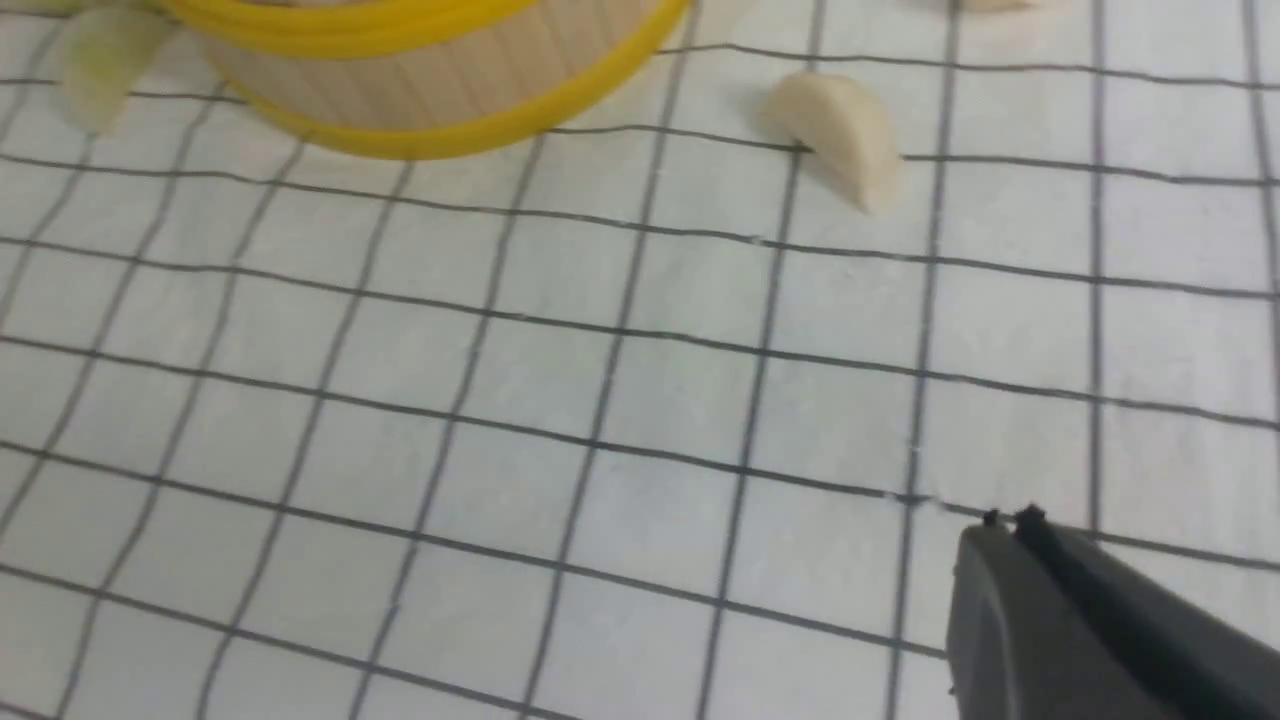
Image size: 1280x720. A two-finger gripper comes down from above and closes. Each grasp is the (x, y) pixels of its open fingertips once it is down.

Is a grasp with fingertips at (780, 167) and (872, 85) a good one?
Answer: Yes

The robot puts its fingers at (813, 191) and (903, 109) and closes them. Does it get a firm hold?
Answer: Yes

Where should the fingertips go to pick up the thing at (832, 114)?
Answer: [[788, 172], [890, 97]]

